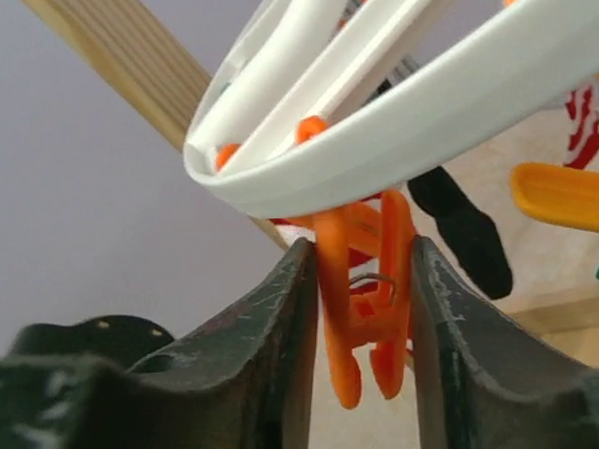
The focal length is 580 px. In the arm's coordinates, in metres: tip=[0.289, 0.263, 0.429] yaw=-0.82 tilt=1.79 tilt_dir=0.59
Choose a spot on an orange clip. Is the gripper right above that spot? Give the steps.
Orange clip: at (365, 306)
Where the gripper would land: (368, 248)
Offset right in the picture ≈ -0.006 m
Offset up in the picture ≈ -0.011 m
Picture right, in the arm's axes = (cos(yaw), sin(yaw)) = (cos(-0.82), sin(-0.82)) = (0.682, -0.731)
Picture up, in the arm's axes = (-sin(yaw), cos(yaw)) = (0.731, 0.682)
Move = offset right * picture right + offset up * picture up = -0.006 * (0.682, -0.731) + (-0.011) * (0.731, 0.682) = (-0.012, -0.003) m
New position = tip + move = (0.289, 0.263) + (-0.012, -0.003) = (0.277, 0.260) m
Length of the move = sqrt((-0.012)^2 + (-0.003)^2) = 0.012 m
Lined up (within 0.02 m)? 0.012 < 0.02, so yes
